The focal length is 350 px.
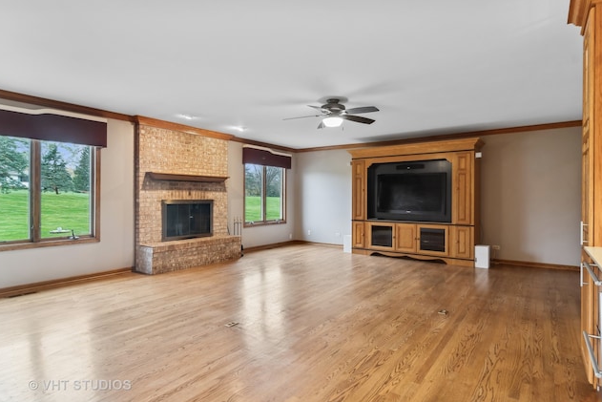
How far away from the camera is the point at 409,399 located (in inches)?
85.1

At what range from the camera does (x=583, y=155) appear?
8.69 ft

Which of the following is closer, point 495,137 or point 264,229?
point 495,137

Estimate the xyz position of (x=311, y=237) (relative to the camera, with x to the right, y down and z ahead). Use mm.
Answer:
(282, 973, 9295)

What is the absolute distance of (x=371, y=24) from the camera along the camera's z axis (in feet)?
8.84

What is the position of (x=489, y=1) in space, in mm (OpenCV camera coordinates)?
(1293, -1365, 2377)

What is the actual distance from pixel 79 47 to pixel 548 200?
24.0 feet

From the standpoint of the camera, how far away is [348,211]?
876cm

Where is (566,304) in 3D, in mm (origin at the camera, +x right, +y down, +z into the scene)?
(3152, 1225, 4118)

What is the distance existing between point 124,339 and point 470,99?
16.3 ft

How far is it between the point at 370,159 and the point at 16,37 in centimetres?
619

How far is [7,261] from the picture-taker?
4481 mm

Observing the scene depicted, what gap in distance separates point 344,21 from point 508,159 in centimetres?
541

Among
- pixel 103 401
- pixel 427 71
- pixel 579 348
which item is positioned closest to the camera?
pixel 103 401

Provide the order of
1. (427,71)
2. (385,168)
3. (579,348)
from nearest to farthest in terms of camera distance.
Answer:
(579,348) < (427,71) < (385,168)

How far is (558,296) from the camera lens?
4.45 m

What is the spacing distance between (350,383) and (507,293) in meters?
3.26

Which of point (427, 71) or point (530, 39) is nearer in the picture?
point (530, 39)

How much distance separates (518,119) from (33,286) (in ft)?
25.7

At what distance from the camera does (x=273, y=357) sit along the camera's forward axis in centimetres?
273

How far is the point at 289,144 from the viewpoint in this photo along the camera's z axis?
28.4ft

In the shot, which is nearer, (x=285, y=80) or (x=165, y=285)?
(x=285, y=80)

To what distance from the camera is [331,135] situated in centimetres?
736
